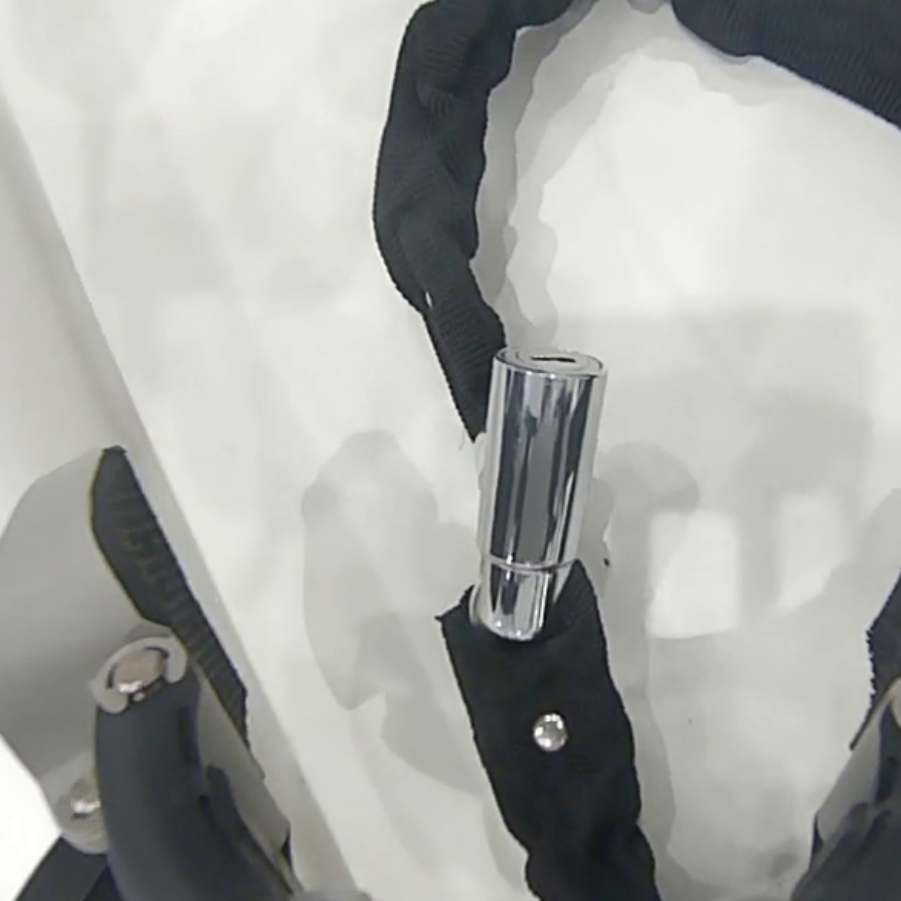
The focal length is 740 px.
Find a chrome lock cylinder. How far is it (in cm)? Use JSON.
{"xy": [539, 439], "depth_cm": 11.4}
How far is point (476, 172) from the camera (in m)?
0.143
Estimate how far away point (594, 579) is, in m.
0.153
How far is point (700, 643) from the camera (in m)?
0.148
